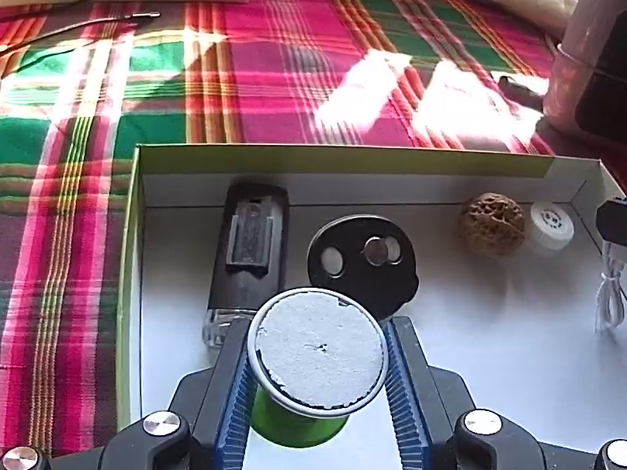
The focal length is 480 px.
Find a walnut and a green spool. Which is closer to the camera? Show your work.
Walnut: at (490, 223), depth ≈ 20.2 cm
Green spool: at (274, 423), depth ≈ 11.5 cm
Comparison: 11.5 < 20.2
Answer: green spool
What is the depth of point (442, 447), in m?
0.072
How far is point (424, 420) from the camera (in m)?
0.078
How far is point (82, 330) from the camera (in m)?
0.156
